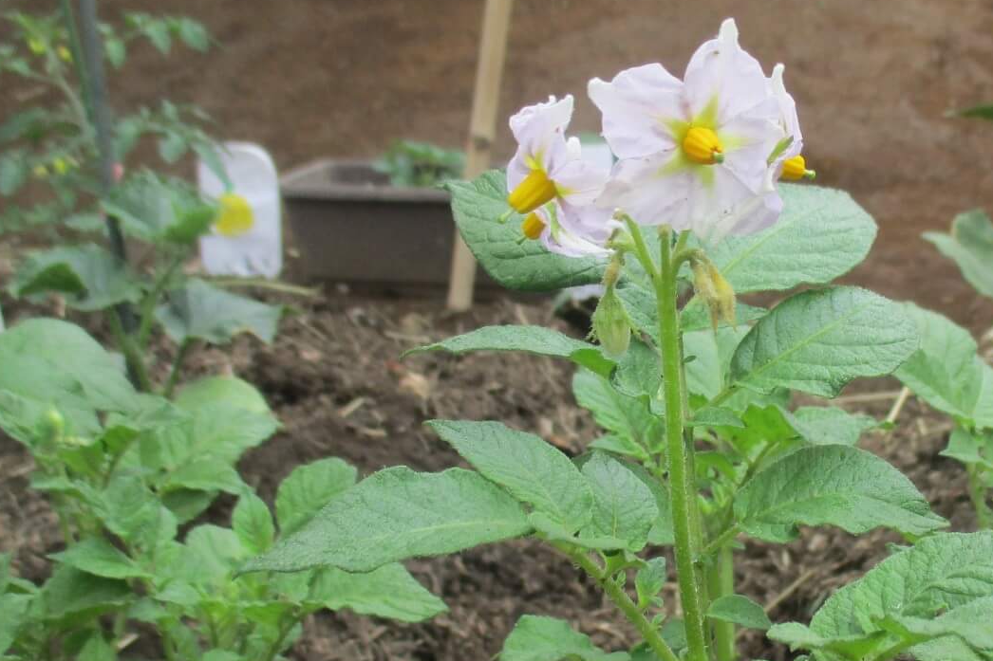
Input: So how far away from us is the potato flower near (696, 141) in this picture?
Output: about 0.295 metres
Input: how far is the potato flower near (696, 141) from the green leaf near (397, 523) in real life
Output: about 0.091 metres
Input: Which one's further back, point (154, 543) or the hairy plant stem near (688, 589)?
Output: point (154, 543)
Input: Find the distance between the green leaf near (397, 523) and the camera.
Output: about 0.304 metres
